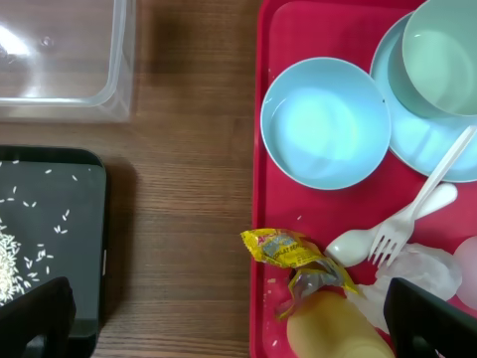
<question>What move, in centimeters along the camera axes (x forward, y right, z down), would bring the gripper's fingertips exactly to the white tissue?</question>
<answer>(19.9, 17.8, 4.4)</answer>
